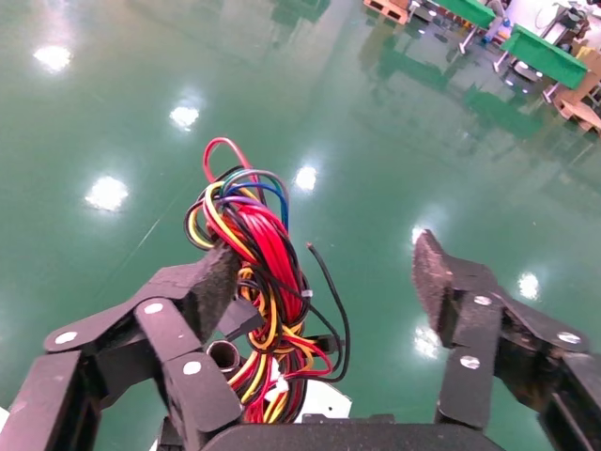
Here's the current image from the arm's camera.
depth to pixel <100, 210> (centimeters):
140
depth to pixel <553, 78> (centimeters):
384
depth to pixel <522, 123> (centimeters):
342
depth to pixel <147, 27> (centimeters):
225
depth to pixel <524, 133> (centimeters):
329
